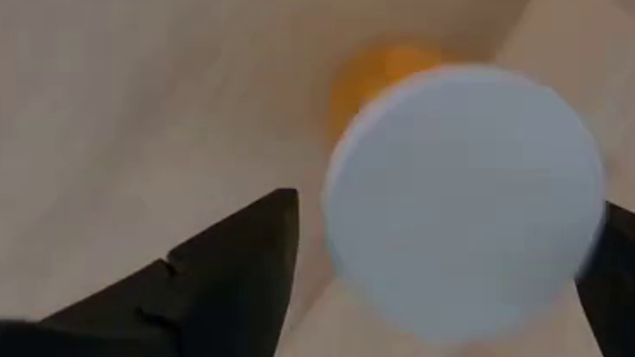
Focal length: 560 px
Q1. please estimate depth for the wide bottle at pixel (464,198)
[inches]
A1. 3.2 in.

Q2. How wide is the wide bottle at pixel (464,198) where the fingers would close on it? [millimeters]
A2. 42 mm.

